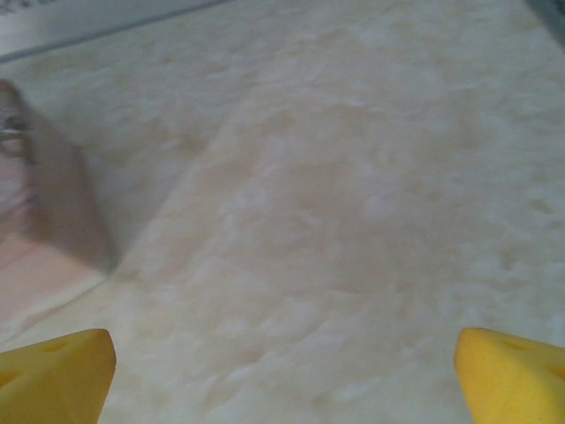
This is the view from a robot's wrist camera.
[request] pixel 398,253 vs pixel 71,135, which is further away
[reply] pixel 71,135
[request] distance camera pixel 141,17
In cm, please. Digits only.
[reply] 47.3
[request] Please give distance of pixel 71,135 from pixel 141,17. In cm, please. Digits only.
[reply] 21.8
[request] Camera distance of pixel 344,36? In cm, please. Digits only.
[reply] 35.8
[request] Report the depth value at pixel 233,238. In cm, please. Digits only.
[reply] 27.0
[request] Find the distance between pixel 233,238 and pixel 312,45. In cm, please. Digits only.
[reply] 22.6
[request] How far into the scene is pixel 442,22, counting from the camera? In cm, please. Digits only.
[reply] 34.0
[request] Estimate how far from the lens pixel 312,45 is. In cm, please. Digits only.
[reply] 36.1
